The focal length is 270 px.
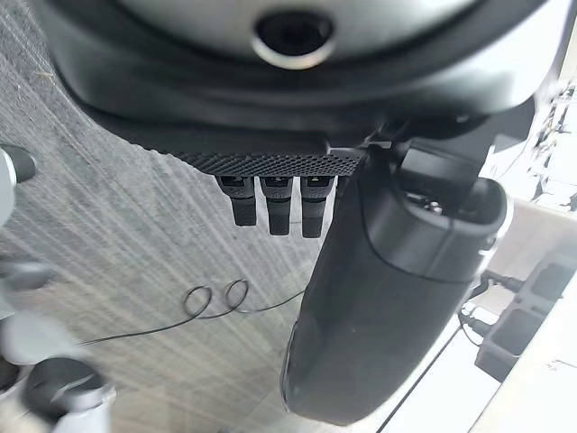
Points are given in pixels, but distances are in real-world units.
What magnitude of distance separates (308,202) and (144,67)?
5.18 inches

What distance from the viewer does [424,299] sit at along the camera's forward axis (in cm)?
6.6

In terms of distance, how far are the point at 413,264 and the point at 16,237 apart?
0.769 m

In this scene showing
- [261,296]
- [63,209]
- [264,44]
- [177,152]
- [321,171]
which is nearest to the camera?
[264,44]

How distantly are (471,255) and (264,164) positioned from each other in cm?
6.8

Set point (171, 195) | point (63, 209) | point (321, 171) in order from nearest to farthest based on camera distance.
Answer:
point (321, 171) → point (63, 209) → point (171, 195)

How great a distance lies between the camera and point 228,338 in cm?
110.2

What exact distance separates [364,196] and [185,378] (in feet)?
3.974

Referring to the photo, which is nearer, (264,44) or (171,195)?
(264,44)

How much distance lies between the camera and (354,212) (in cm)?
6.6

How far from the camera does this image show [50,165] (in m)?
0.533

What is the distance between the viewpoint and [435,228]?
0.058 meters

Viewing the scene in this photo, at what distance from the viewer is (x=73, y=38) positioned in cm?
4.4

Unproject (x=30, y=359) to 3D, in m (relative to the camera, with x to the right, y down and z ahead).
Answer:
(-0.359, 0.176, 0.353)

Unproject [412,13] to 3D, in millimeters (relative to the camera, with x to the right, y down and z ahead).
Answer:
(17, -33, 42)

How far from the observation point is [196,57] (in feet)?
0.154

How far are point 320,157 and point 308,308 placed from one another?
48 mm

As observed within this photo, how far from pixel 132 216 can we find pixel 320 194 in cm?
66.3

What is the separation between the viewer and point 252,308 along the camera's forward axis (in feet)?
3.699

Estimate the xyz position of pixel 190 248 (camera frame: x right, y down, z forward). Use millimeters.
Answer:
(-333, 66, 820)

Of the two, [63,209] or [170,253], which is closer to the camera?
[63,209]

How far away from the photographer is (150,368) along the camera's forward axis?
904 mm

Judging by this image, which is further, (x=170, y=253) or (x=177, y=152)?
(x=170, y=253)
